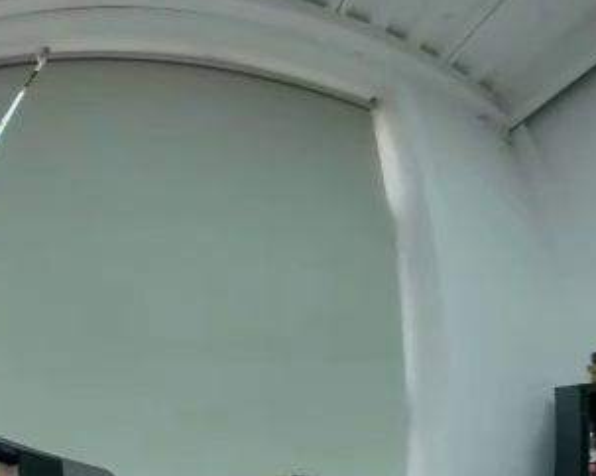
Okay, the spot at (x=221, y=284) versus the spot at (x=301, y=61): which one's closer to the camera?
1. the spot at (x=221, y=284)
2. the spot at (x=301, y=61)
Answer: 1. the spot at (x=221, y=284)
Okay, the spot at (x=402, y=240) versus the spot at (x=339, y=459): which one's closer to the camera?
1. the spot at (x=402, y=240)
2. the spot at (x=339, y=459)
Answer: 2. the spot at (x=339, y=459)
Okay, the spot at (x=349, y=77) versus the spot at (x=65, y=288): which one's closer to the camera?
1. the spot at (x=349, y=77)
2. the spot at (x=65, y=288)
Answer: 2. the spot at (x=65, y=288)
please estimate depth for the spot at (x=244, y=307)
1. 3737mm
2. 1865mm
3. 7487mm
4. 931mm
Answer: 4. 931mm
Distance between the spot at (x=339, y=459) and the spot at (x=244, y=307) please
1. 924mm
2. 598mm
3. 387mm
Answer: 2. 598mm
